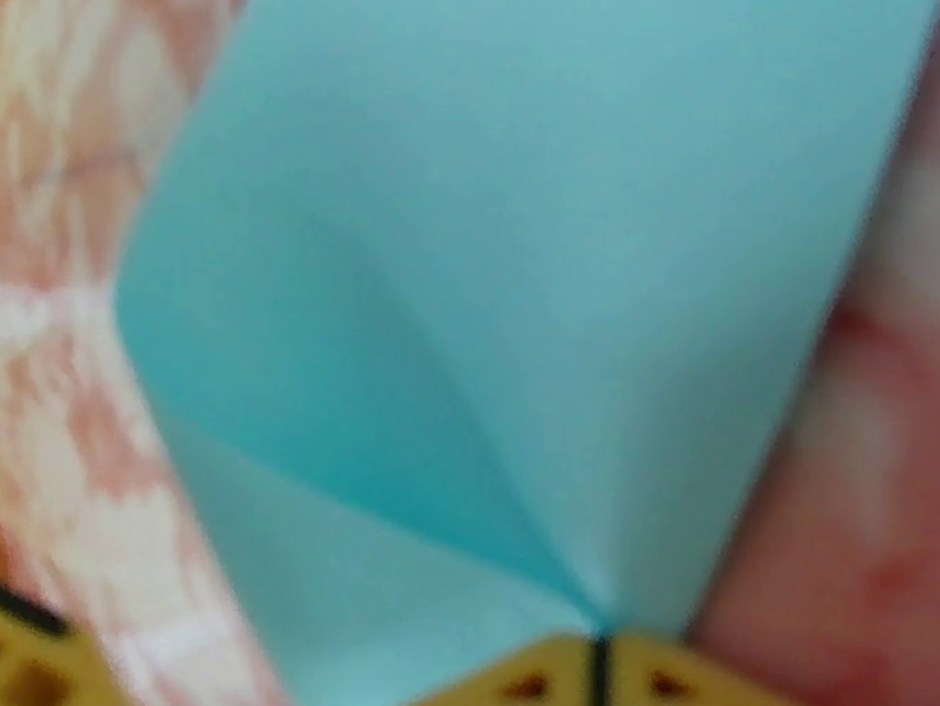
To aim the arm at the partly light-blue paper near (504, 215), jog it 1 cm to the left and 4 cm up.
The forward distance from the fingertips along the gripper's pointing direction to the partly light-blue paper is 3 cm.
